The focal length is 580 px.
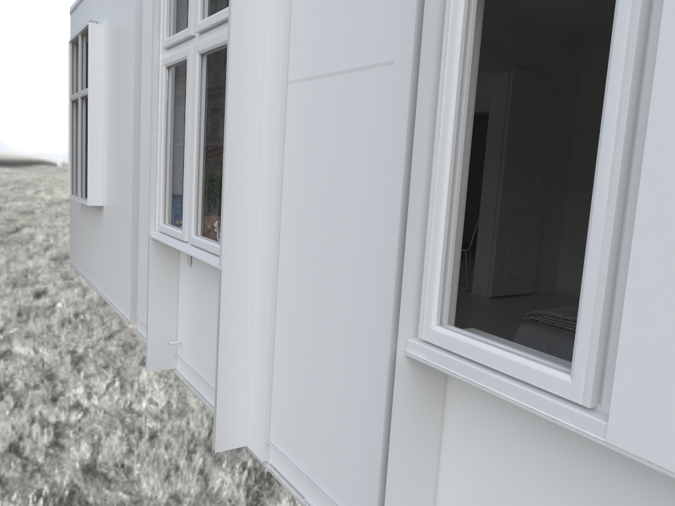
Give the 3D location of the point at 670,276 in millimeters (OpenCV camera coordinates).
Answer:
(511, 39, 899)

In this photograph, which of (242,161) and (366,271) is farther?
(242,161)

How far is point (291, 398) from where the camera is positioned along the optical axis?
2.26 metres

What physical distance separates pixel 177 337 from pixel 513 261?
3.97 m

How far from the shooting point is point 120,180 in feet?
14.9

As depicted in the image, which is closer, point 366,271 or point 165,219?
point 366,271

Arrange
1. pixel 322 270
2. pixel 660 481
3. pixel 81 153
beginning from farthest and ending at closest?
pixel 81 153, pixel 322 270, pixel 660 481

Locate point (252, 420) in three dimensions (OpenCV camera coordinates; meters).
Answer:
(-0.36, 0.73, 2.51)

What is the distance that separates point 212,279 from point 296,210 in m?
0.93

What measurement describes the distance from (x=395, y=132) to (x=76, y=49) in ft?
16.9

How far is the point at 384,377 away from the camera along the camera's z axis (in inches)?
69.4

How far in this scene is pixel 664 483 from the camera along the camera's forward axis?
1063 mm

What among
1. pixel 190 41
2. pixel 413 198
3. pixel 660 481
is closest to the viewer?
pixel 660 481

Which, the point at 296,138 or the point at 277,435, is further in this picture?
the point at 277,435

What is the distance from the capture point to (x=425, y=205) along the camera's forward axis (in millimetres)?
1407

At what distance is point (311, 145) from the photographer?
210cm

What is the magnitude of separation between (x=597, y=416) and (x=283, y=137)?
159 cm

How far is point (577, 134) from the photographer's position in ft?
21.3

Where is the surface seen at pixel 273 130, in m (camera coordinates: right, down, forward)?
(-0.25, -0.47, 2.28)

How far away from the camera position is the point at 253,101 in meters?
2.35

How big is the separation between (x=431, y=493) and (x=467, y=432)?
0.23 meters

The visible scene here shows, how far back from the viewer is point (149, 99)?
383 centimetres

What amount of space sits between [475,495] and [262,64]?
1746 millimetres
